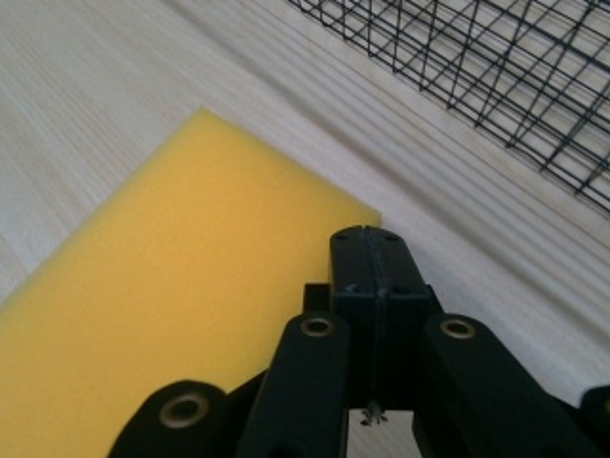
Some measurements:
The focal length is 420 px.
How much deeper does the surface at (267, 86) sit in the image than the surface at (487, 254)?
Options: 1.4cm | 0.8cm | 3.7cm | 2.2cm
3.7cm
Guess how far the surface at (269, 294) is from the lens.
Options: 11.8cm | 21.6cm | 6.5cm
11.8cm
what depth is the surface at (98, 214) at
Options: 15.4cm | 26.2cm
15.4cm
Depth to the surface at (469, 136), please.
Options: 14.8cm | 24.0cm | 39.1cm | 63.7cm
14.8cm
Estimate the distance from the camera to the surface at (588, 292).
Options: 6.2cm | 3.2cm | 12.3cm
12.3cm
